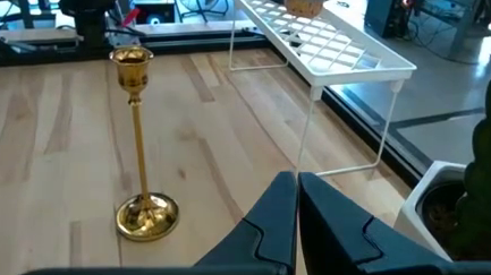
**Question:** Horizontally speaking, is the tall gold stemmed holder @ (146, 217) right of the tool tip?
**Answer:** no

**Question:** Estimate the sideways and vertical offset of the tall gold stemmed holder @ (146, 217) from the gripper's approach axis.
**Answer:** 5.5 inches left, then 6.6 inches down.

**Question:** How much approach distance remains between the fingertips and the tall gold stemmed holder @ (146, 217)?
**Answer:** About 9.1 inches.

